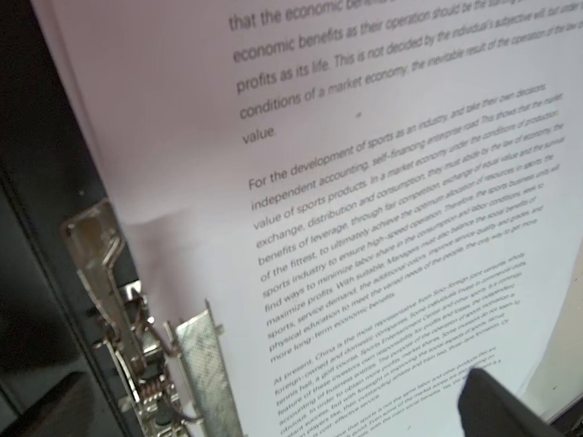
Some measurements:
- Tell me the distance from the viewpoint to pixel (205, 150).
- 93 mm
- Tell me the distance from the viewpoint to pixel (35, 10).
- 63 mm
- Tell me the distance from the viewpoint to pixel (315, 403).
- 176 mm
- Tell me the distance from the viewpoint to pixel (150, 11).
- 72 mm
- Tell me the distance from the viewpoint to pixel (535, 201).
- 189 mm
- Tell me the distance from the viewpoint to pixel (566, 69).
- 151 mm
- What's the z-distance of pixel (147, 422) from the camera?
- 123 mm
